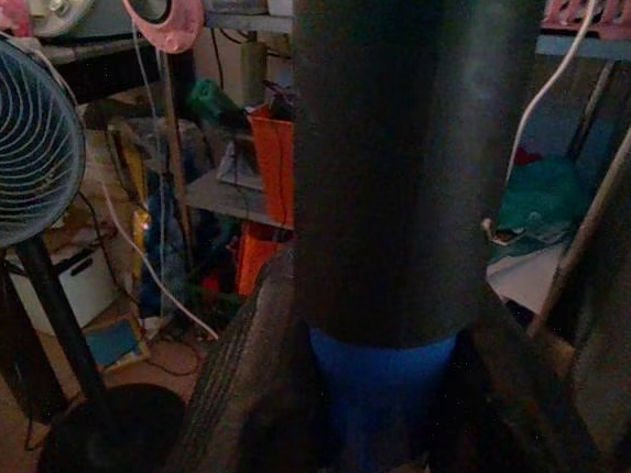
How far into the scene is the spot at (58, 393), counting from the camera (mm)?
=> 1008 millimetres
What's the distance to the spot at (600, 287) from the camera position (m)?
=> 0.731 metres
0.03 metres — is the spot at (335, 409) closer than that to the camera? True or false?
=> false
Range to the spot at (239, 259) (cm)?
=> 94.7 centimetres
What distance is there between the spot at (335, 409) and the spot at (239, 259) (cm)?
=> 89.7 centimetres
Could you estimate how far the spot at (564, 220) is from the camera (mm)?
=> 796 millimetres
